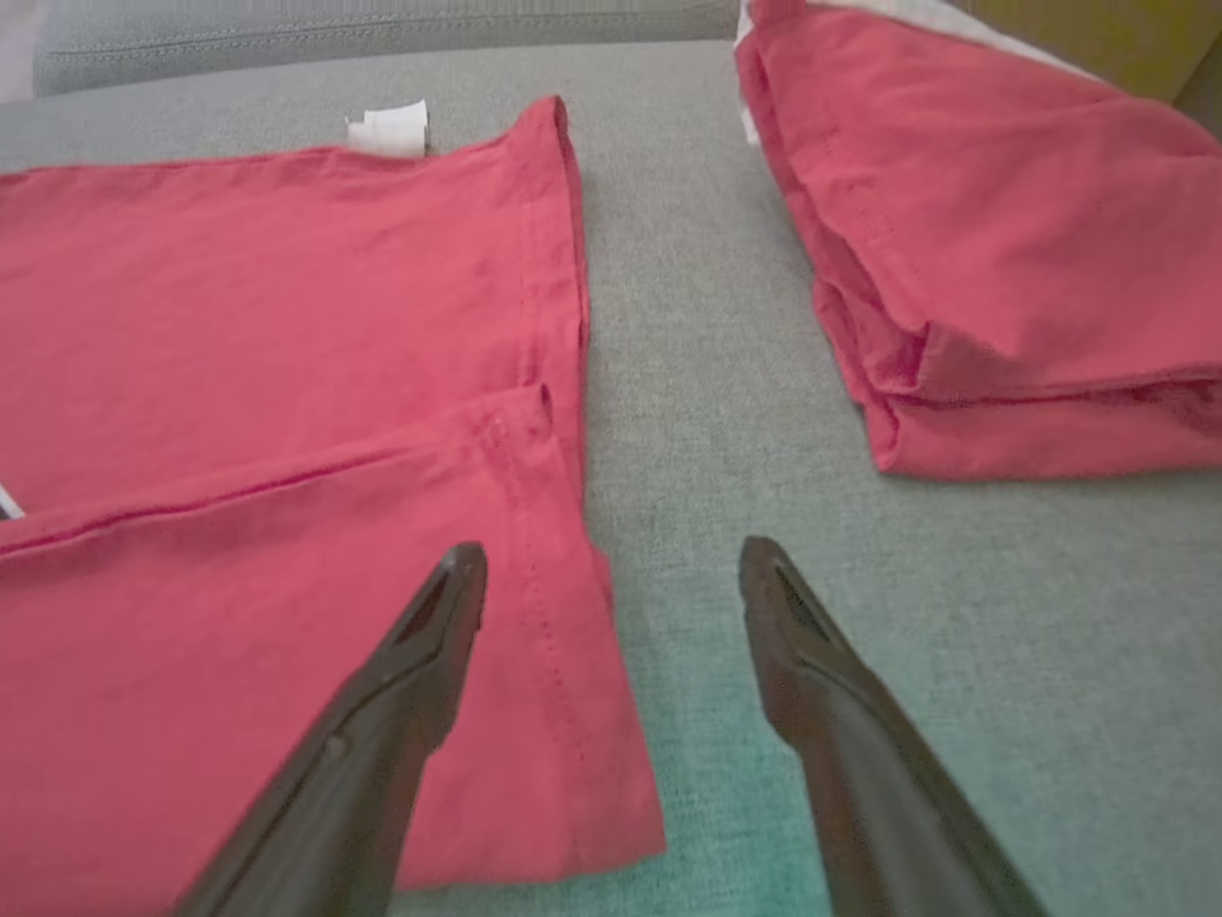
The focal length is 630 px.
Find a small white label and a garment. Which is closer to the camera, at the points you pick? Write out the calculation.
Small white label: at (388, 131), depth ~ 23.7 cm
Garment: at (171, 320), depth ~ 17.9 cm
Depths: 17.9 < 23.7
Answer: garment
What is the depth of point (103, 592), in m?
0.134
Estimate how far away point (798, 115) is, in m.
0.180
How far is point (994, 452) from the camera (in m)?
0.156
